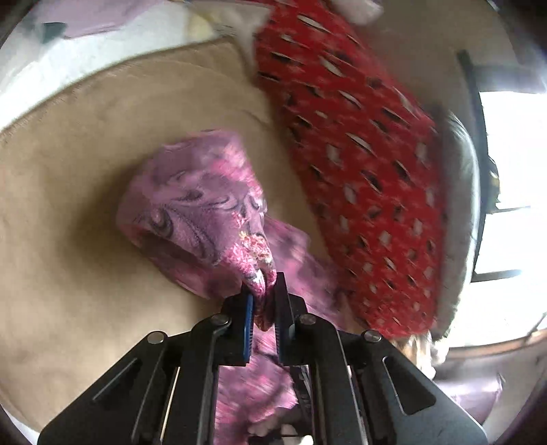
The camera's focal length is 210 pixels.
depth from camera for the surface at (154, 300)
17.2 cm.
From the camera, how far is the surface at (195, 338)?
Around 6.4 cm.
Let me know the depth of the surface at (214, 347).
Its depth is about 6.6 cm.
Depth estimate for the surface at (141, 315), please.
That's 16.0 cm.
Which is at less depth: the surface at (142, 374) or the surface at (144, 270)?
The surface at (142, 374) is closest.
Compute the depth of the surface at (397, 299) in camera coordinates.
About 48.1 cm from the camera.
